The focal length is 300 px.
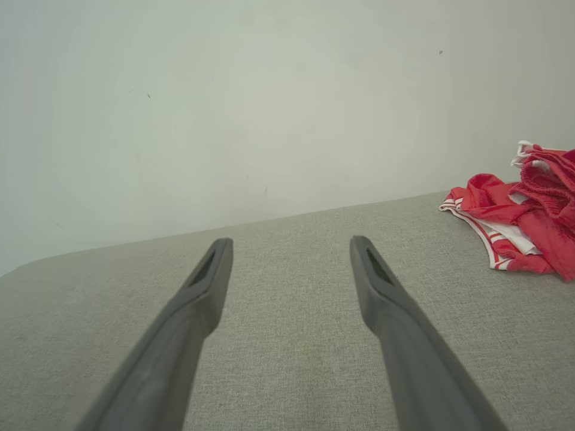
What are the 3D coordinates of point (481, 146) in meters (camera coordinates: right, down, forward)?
(0.375, -0.133, 0.553)

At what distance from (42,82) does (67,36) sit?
12.1cm

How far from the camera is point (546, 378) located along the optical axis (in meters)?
0.17

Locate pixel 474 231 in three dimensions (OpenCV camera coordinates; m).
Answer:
(0.209, 0.019, 0.323)

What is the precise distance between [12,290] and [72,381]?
32.9 centimetres

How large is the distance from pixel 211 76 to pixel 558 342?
61.9cm

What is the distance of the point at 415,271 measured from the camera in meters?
0.28

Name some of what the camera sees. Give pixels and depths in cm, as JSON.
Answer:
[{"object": "garment", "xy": [565, 215], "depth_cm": 23.8}]

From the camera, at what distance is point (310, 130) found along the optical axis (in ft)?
1.93

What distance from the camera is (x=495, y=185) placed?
1.114 ft

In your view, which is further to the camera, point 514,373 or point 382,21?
point 382,21

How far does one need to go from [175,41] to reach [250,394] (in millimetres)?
598

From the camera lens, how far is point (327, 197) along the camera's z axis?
63.9 centimetres

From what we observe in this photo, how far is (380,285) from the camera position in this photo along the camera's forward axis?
0.09 metres

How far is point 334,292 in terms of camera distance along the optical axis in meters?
0.28

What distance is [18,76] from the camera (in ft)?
2.03

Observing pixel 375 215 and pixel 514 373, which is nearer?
pixel 514 373

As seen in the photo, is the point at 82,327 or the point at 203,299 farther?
the point at 82,327
